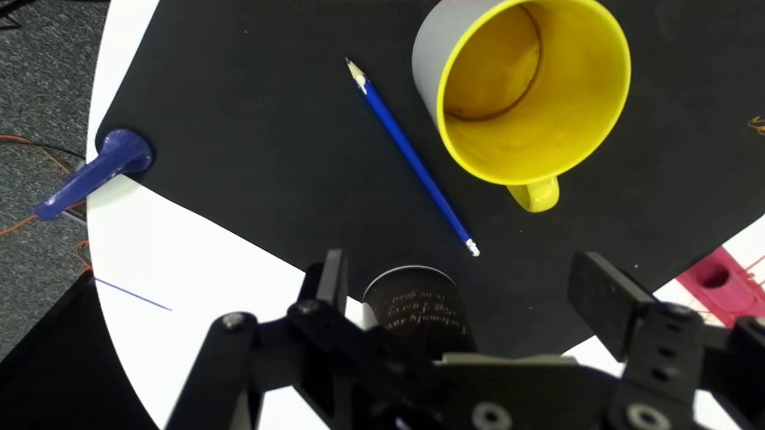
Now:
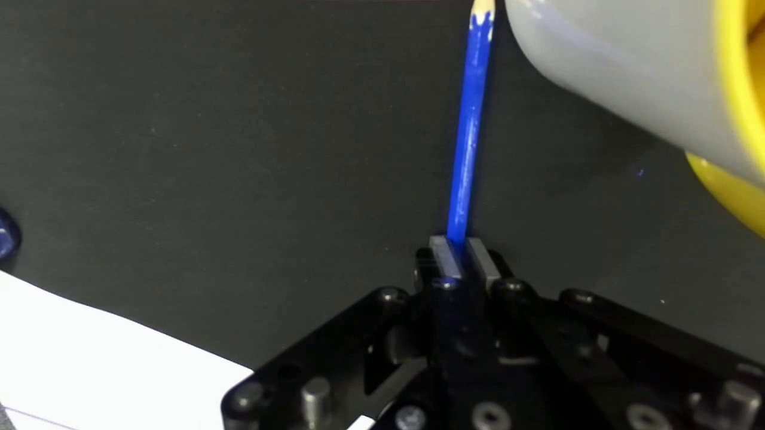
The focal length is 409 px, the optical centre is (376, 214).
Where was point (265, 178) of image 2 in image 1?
[318, 140]
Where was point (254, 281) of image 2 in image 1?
[298, 201]
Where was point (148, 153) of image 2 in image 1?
[253, 118]
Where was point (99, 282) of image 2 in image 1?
[198, 193]
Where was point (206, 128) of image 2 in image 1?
[291, 109]
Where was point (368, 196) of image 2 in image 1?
[374, 157]
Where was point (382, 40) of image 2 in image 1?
[396, 77]
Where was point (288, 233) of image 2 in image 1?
[325, 173]
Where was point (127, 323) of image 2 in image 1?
[208, 222]
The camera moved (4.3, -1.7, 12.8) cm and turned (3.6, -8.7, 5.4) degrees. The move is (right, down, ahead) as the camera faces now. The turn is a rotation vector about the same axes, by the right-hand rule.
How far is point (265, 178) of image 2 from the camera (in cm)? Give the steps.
Same point in image 1: (318, 140)
Lens distortion: small
Without the rotation = (318, 140) rotated by (-3.6, 8.7, -5.4) degrees = (375, 170)
Parallax in x = 375 - 265 = 110 px
Pixels from centre = 375 - 376 = -1 px
Depth = (focal length × move right - pixels from centre × move ahead) / parallax = (409 × 4.3 - (-1) × 12.8) / 110 = (1758.7 - (-12.8)) / 110 = 1771.5 / 110 = 16.1 cm
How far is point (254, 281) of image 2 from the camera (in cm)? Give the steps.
Same point in image 1: (298, 201)
Lens distortion: small
Without the rotation = (298, 201) rotated by (-3.6, 8.7, -5.4) degrees = (361, 231)
Parallax in x = 361 - 254 = 107 px
Pixels from centre = 361 - 376 = -15 px
Depth = (focal length × move right - pixels from centre × move ahead) / parallax = (409 × 4.3 - (-15) × 12.8) / 107 = (1758.7 - (-192)) / 107 = 1950.7 / 107 = 18.2 cm
